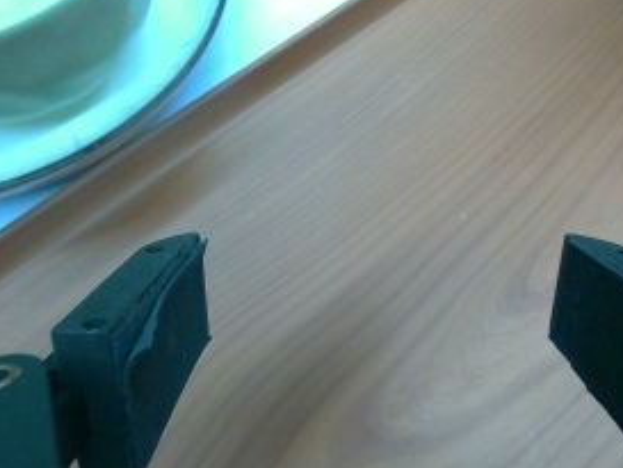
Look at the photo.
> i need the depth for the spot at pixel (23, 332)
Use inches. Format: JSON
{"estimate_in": 6.1}
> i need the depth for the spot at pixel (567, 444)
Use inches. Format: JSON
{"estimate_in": 6.0}
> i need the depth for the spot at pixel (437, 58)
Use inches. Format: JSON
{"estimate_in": 7.6}
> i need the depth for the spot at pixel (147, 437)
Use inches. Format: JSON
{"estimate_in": 2.9}
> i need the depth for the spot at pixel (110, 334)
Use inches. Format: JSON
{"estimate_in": 2.6}
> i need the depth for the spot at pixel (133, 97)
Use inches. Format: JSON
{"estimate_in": 6.8}
